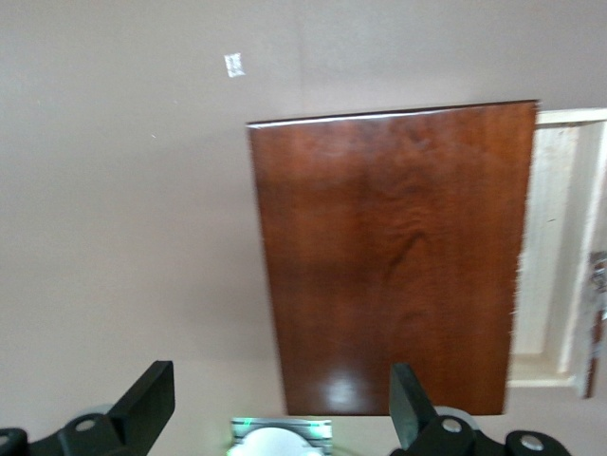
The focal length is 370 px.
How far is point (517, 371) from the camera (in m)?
0.639
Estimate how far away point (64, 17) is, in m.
0.516
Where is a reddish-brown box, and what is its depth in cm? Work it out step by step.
Pixel: (388, 257)
Endpoints: (267, 276), (519, 256)
Span in pixels = √((519 - 267)² + (276 - 256)²) = 253 px
Physical span ≈ 24.9 cm
Depth = focal length × physical span / span in pixels = 370 × 24.9 / 253 = 36.4 cm
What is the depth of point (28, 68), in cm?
54.3
